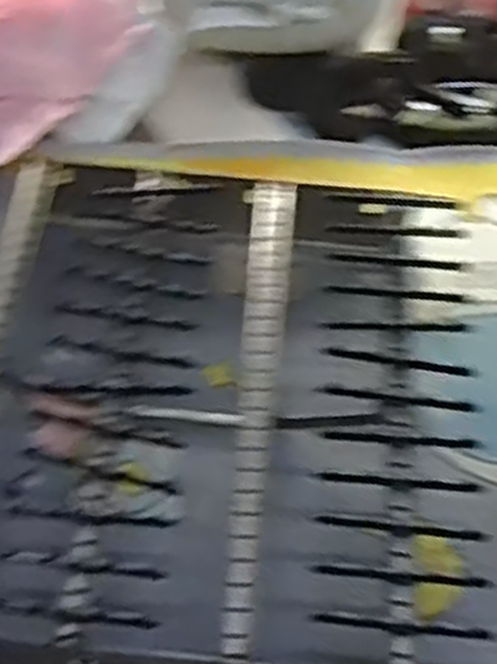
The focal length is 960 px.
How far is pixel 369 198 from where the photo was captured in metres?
0.63

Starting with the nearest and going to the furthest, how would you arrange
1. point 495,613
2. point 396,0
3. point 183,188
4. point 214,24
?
point 495,613 → point 183,188 → point 214,24 → point 396,0

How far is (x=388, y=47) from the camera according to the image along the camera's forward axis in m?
0.85

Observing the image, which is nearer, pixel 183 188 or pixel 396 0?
pixel 183 188

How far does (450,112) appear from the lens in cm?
76.8

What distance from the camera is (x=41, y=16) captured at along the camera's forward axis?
68.1 cm

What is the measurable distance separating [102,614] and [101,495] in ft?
0.22

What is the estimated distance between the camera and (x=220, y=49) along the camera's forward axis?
2.453 feet

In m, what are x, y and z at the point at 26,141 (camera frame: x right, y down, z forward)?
(-0.158, -0.136, 0.665)

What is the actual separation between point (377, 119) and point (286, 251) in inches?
8.56

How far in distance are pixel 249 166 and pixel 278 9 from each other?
13.7cm

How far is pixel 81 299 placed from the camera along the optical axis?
1.816ft

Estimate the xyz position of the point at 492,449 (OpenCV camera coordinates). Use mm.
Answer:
(142, 68, 587)

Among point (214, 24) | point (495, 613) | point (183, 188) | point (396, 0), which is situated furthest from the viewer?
point (396, 0)

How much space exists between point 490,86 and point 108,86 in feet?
0.98

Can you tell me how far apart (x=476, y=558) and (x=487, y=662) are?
2.20 inches

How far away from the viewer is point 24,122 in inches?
26.48

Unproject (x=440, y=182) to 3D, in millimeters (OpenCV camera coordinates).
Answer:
(141, -111, 713)

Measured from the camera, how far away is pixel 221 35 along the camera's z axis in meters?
0.74

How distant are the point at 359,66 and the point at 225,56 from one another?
115mm

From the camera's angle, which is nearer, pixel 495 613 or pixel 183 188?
pixel 495 613

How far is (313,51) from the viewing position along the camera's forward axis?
0.78m
